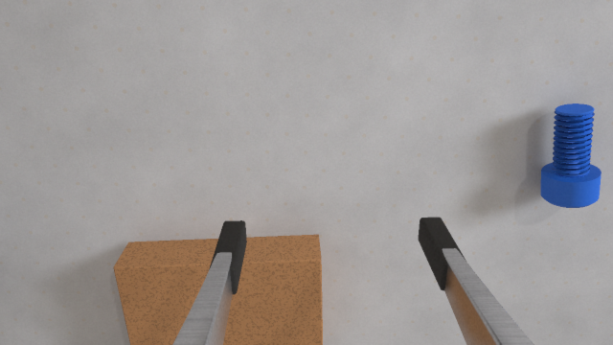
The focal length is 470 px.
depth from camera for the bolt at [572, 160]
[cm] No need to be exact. 27 centimetres.
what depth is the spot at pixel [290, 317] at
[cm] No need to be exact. 29 centimetres.
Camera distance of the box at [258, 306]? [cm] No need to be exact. 29 centimetres.
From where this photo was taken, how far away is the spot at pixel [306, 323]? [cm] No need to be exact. 29 centimetres.
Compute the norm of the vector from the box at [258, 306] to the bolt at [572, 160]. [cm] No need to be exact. 20 centimetres.
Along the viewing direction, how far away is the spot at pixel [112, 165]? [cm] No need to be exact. 28 centimetres.
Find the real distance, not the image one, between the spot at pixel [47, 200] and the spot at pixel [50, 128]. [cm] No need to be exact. 5 centimetres.
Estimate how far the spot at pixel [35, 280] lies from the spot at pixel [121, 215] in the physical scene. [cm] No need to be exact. 8 centimetres.
